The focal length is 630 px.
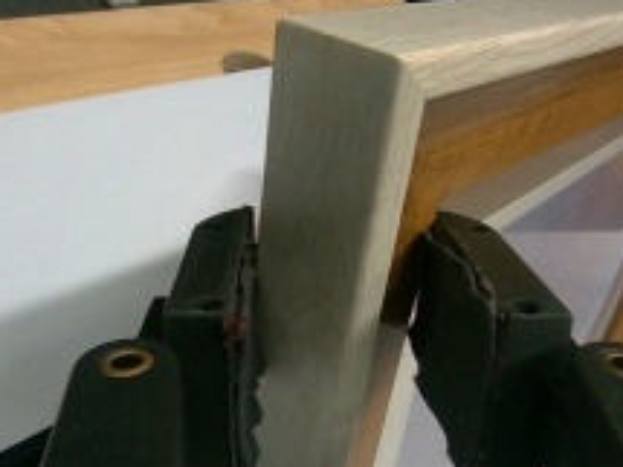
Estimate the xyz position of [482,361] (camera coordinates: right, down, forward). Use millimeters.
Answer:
(21, 16, 79)

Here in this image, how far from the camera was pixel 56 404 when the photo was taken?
22.0 centimetres

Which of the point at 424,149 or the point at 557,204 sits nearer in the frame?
the point at 424,149

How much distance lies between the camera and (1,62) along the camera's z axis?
35.1 cm

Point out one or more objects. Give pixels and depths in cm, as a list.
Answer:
- rail [334,187]: 8.7 cm

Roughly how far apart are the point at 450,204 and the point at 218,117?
27.4cm

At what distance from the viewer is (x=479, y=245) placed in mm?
93

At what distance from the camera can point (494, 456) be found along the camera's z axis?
0.08 metres

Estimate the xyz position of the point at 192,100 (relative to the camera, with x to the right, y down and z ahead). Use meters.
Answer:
(-0.070, -0.078, 0.365)

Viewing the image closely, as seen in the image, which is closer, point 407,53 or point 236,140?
point 407,53

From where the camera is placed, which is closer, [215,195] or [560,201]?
[560,201]

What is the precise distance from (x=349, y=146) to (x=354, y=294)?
0.068 ft

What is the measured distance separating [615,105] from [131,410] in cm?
16.3

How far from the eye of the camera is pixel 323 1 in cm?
55.8

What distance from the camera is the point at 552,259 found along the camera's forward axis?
0.615ft

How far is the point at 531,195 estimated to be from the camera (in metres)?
0.15

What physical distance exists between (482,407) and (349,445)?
0.03 metres

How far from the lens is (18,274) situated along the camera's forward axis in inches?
9.75
